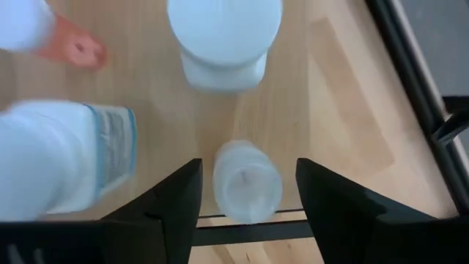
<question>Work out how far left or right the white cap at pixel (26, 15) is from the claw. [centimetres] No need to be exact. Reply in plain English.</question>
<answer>10 centimeters left, more or less.</answer>
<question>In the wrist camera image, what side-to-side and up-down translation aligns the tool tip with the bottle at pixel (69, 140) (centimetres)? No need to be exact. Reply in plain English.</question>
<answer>Needs 8 centimeters left and 2 centimeters up to point at the bottle at pixel (69, 140).</answer>
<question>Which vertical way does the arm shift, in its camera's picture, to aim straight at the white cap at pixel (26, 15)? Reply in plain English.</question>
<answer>Nudge it up.</answer>
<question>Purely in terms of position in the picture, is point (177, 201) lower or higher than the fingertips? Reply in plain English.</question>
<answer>In the picture, point (177, 201) appears lower than the fingertips.</answer>
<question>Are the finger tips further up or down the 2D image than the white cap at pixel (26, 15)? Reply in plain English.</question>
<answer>In the 2D image, the finger tips appear further down.</answer>
